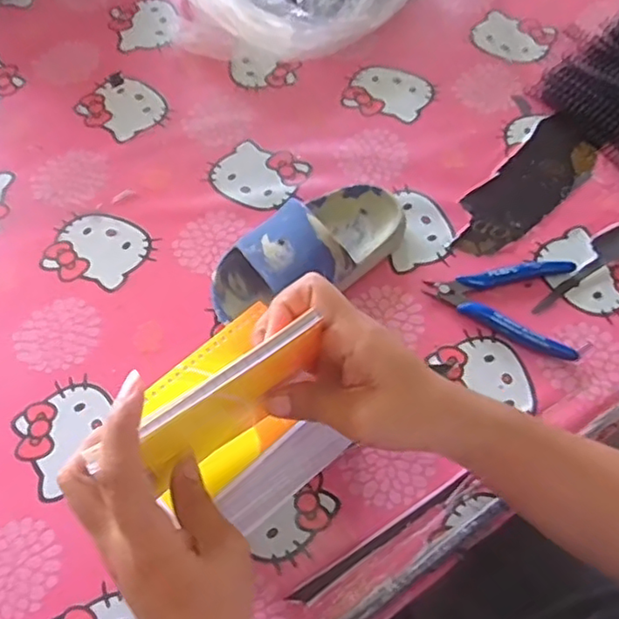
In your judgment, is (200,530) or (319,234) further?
(319,234)

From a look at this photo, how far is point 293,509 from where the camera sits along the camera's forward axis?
0.41 m

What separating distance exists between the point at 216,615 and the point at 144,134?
455 mm

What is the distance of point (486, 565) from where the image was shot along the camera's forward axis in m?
0.57

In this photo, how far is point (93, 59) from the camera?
63.6 centimetres

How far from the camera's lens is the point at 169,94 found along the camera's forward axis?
0.61 meters

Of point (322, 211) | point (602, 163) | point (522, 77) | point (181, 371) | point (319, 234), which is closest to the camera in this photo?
point (181, 371)

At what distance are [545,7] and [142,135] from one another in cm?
45.1

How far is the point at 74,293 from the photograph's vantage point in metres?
0.49

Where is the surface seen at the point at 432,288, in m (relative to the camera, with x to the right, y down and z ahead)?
(0.100, -0.016, 0.500)

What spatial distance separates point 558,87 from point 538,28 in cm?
10.3

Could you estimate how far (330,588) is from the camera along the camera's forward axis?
38.4 cm

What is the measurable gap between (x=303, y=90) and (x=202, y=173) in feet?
0.47

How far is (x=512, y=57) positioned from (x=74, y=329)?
50.8 cm

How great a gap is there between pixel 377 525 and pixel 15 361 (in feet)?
0.98

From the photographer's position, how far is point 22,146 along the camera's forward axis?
57.5cm

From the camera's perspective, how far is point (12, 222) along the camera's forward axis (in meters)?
0.53

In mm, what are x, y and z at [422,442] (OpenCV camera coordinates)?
(60, 71, 320)

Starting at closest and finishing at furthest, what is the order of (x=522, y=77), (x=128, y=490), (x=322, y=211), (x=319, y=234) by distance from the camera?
1. (x=128, y=490)
2. (x=319, y=234)
3. (x=322, y=211)
4. (x=522, y=77)

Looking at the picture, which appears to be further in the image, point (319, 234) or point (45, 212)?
point (45, 212)

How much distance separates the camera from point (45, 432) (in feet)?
1.43

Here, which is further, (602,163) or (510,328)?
(602,163)

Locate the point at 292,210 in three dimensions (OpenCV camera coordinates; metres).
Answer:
(-0.013, -0.074, 0.466)
